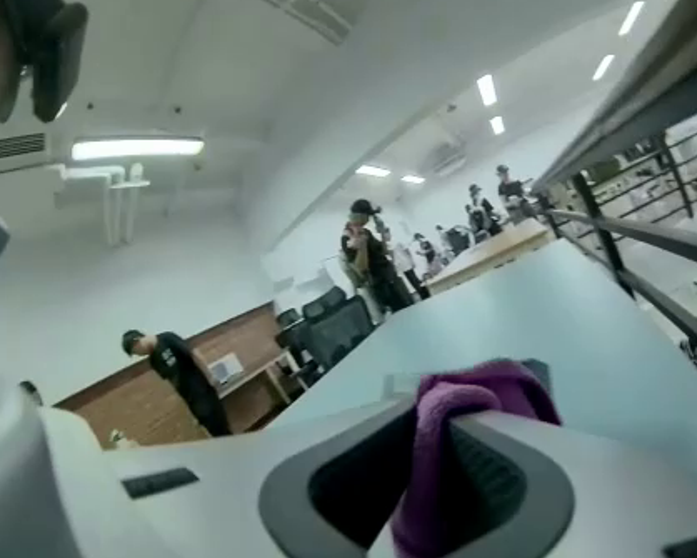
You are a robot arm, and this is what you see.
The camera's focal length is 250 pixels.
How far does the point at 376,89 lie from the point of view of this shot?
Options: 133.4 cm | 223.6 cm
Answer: 223.6 cm
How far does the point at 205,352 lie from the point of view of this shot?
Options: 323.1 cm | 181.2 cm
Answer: 323.1 cm
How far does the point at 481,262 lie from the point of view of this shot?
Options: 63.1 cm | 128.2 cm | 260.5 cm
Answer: 128.2 cm
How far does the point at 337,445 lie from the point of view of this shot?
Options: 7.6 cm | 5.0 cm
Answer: 7.6 cm
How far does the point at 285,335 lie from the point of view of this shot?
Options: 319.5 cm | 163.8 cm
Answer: 319.5 cm
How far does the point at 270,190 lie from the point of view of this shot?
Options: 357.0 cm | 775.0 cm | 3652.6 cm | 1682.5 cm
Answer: 357.0 cm
